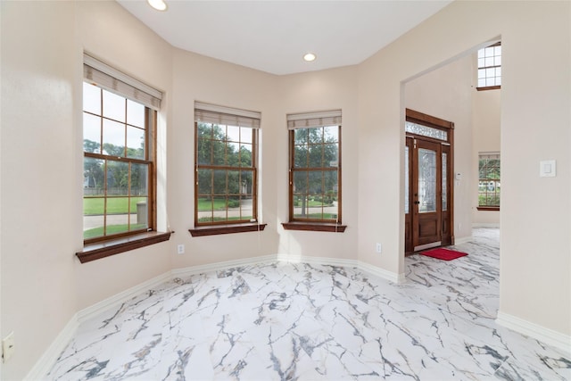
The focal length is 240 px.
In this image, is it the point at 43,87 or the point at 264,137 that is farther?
the point at 264,137

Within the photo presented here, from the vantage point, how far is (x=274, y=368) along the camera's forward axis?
58.2 inches

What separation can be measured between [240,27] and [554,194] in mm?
3125

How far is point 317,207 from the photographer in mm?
3609

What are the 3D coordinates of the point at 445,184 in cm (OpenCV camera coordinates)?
(311, -12, 457)

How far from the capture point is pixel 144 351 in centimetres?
162

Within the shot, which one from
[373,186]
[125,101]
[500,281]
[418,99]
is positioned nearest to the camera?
[500,281]

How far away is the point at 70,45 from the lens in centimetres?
185

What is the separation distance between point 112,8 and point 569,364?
4.47 metres

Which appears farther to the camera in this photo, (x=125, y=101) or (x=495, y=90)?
(x=495, y=90)

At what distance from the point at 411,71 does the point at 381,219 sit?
1.76 meters

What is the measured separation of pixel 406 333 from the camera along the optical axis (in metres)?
1.82

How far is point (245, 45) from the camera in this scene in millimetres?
2896

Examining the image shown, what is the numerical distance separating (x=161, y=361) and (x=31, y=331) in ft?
2.42

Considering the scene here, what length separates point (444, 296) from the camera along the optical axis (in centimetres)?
246

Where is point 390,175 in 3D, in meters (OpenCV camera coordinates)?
(1.30, -0.19, 2.91)

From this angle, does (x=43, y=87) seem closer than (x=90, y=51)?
Yes

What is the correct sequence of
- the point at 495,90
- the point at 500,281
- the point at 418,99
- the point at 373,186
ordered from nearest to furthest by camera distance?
the point at 500,281 < the point at 373,186 < the point at 418,99 < the point at 495,90

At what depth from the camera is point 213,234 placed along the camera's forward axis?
3.17 m

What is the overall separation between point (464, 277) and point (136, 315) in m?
3.68

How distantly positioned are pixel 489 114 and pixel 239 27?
7.23m

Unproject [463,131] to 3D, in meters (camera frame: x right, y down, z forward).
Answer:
(3.60, -1.19, 4.77)

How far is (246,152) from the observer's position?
3512 millimetres
